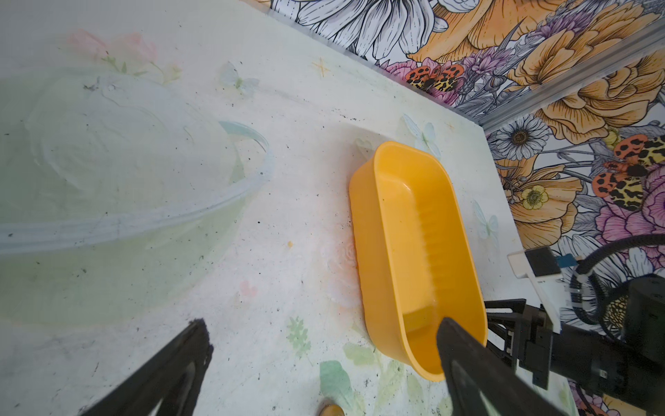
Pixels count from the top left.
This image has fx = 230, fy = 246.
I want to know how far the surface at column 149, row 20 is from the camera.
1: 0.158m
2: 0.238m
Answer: 2
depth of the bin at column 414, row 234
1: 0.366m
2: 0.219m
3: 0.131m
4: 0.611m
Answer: 1
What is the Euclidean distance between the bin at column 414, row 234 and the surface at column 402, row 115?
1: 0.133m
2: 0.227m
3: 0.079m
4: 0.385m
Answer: 2
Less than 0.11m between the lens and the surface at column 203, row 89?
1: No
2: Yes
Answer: 1
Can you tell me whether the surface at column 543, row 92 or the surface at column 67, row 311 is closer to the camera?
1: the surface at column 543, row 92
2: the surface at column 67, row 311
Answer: 2
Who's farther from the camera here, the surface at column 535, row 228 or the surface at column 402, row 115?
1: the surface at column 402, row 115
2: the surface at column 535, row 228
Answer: 2
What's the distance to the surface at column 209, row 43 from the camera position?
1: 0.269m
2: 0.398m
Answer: 1
